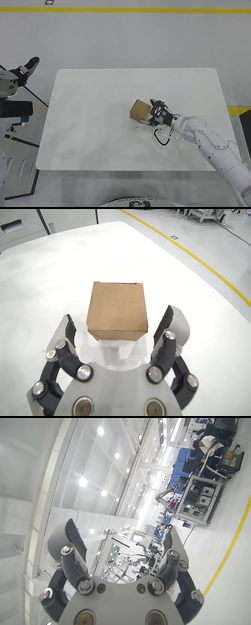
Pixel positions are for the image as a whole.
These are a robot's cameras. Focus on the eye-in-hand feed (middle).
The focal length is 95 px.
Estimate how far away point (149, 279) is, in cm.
28.4
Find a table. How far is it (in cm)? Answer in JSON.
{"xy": [39, 277], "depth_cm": 27.4}
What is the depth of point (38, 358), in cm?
17.2
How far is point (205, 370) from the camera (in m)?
0.170
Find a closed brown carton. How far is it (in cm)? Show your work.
Pixel: (117, 307)
Edge pixels: (88, 311), (146, 312)
Size in pixels = √((146 - 88)² + (312 - 311)²) = 58 px
True size ≈ 8.0 cm
Distance = focal length × true size / size in pixels = 95 × 8.0 / 58 = 13.1 cm
